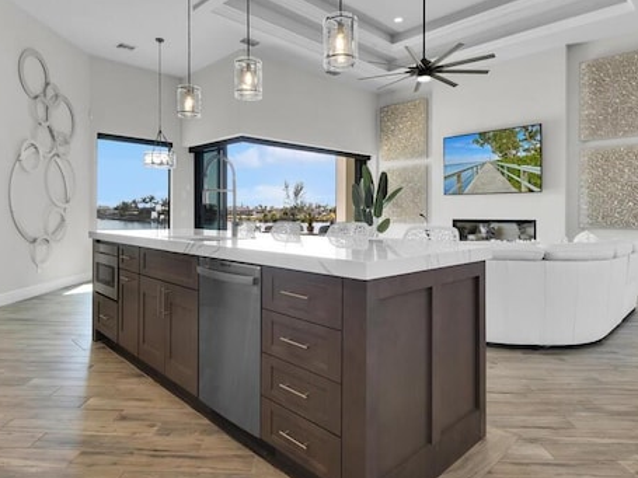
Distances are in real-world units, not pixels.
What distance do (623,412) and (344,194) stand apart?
690 cm

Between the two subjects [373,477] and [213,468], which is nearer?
[373,477]

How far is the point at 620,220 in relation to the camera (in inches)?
229

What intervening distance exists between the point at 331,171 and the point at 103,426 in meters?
6.92

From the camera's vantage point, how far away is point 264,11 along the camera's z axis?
517cm

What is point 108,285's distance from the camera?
10.6 ft

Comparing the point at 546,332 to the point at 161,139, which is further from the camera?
the point at 161,139

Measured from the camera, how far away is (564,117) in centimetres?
605

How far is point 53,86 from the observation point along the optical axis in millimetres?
5455

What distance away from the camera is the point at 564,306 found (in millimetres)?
3434

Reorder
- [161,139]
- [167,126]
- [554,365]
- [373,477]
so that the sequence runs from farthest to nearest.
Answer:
[167,126]
[161,139]
[554,365]
[373,477]

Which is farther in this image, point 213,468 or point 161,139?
point 161,139

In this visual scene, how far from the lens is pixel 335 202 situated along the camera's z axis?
8854mm

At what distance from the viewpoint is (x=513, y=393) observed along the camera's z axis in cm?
266

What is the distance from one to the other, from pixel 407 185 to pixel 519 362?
16.8 ft

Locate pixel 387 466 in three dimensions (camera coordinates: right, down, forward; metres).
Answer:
(0.22, 0.75, 1.54)

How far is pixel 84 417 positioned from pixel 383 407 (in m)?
1.58

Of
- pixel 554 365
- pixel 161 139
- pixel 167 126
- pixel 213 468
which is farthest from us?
pixel 167 126

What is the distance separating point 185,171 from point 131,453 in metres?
5.97

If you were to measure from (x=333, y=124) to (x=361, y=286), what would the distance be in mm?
6346

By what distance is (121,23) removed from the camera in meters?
5.16

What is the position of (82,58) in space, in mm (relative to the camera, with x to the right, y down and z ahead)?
(-3244, -2477, 6006)

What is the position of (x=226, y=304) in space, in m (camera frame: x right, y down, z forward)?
(-0.41, 0.29, 1.99)
